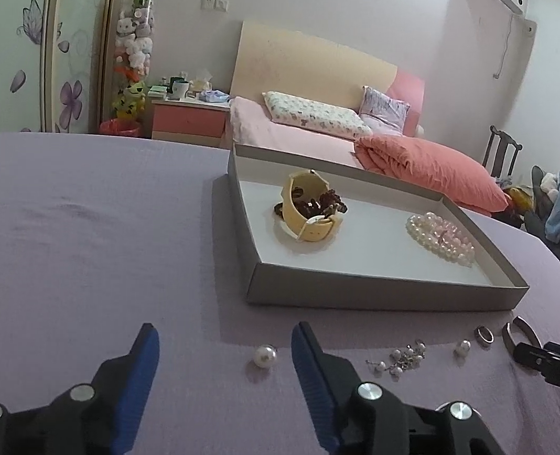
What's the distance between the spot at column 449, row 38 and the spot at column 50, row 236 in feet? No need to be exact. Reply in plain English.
The actual distance between the spot at column 449, row 38 and the spot at column 50, row 236 is close to 10 feet.
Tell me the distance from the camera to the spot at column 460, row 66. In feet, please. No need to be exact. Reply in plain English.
The z-distance from the camera to the spot at column 460, row 66 is 7 feet.
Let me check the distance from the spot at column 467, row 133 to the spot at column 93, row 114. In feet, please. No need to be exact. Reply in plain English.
In the real scene, the spot at column 467, row 133 and the spot at column 93, row 114 are separated by 10 feet, point to point.
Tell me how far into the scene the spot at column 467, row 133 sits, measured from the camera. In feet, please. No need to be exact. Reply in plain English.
The spot at column 467, row 133 has a depth from the camera of 9 feet.
